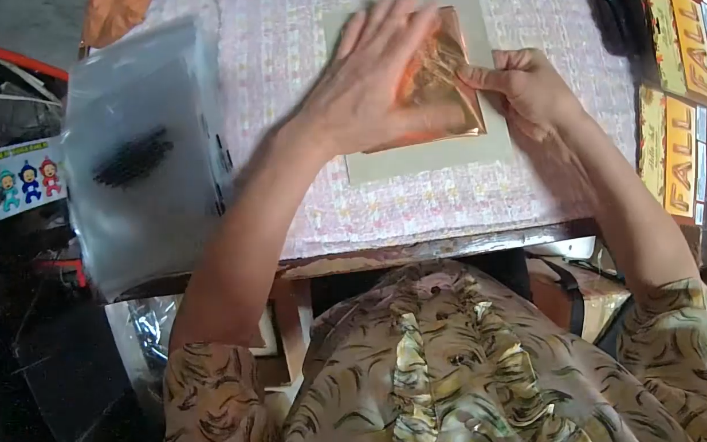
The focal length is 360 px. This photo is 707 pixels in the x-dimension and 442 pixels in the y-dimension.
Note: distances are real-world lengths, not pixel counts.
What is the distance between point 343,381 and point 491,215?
22.6cm

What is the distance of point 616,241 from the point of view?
10.90 inches

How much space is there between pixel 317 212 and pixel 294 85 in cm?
13.6

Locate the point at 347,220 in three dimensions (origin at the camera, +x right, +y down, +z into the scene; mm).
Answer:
(-6, -1, 353)

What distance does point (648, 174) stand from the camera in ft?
1.097

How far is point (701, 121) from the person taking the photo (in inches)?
12.41

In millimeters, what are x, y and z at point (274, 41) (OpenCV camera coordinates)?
(-92, -195, 344)

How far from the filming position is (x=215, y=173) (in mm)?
341

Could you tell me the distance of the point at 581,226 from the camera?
0.342 metres

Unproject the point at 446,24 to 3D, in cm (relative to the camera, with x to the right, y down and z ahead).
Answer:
(9.0, -21.4, 33.0)

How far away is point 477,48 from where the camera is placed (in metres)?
0.311

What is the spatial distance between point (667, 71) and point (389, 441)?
1.667 ft

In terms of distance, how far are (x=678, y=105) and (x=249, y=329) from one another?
0.607 metres

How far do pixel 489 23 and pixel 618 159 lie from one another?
211mm

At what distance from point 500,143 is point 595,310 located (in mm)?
433

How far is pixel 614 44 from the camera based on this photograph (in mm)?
325

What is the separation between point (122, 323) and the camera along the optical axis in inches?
36.12

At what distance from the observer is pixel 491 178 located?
354 millimetres
